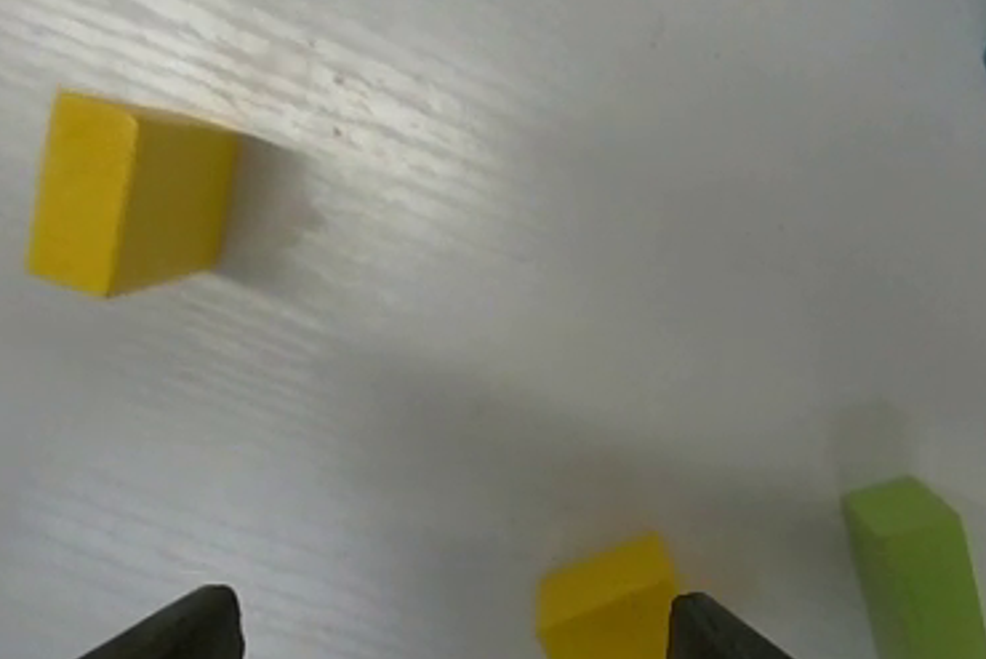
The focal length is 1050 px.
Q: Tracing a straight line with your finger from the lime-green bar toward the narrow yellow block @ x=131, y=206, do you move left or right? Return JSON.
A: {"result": "left"}
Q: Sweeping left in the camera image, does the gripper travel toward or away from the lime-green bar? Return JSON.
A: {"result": "away from"}
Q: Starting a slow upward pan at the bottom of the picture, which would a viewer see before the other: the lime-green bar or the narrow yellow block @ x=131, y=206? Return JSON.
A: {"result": "the lime-green bar"}
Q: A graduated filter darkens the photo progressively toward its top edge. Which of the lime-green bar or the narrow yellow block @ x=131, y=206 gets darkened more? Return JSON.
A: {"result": "the narrow yellow block"}
